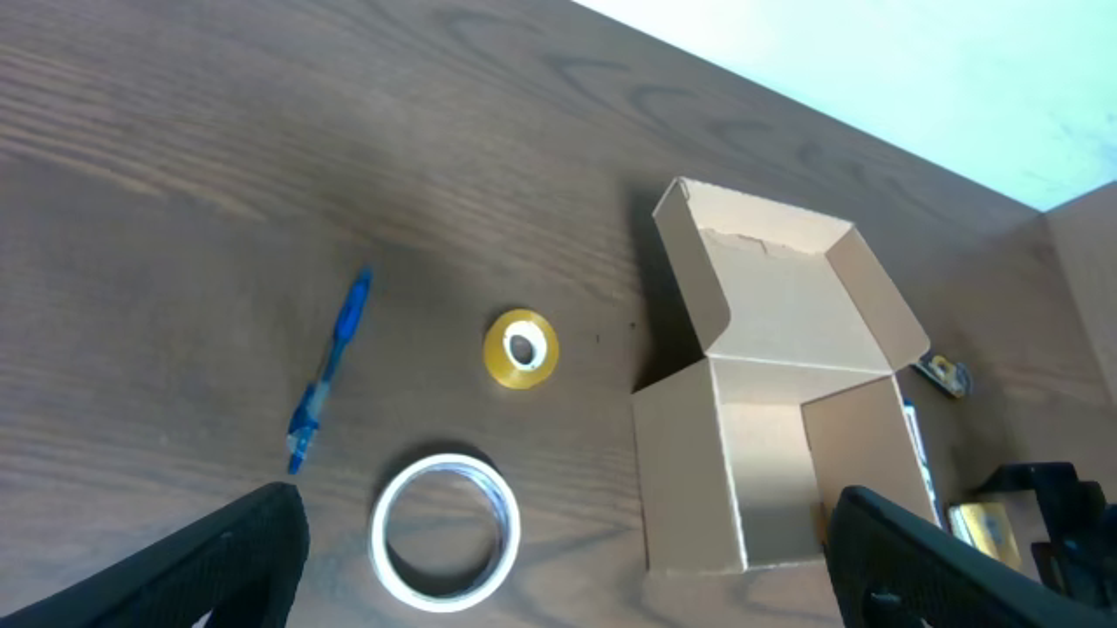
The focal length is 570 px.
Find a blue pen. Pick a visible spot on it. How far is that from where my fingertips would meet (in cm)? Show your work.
Where the fingertips would meet: pixel (556, 515), depth ≈ 9.5 cm
Blue pen: pixel (304, 421), depth ≈ 34.4 cm
Ahead = object depth - fingertip depth = 34.4 - 9.5 = 24.9 cm
Right of the fingertips ≈ -15.6 cm
Down from the fingertips ≈ 3.1 cm
Total distance = √(ahead² + right² + down²) = √(24.9² + (-15.6)² + 3.1²) = 29.5 cm
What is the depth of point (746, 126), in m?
0.66
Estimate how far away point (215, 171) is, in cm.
38.4
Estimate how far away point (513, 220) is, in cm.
47.3
